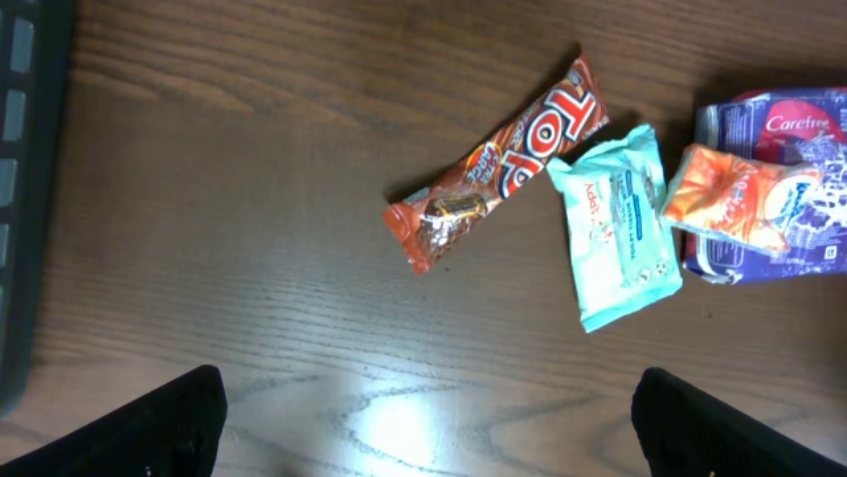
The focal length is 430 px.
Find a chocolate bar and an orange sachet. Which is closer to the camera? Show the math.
Chocolate bar: at (496, 159), depth ≈ 29.1 cm
Orange sachet: at (728, 199), depth ≈ 25.4 cm
Depths: 25.4 < 29.1
Closer to the camera: orange sachet
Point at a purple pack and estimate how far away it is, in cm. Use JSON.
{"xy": [761, 263], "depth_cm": 27.9}
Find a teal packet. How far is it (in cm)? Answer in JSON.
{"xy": [620, 225], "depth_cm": 28.5}
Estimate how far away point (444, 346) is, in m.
0.321
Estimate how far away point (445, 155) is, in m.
0.302
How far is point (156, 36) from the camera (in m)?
0.273
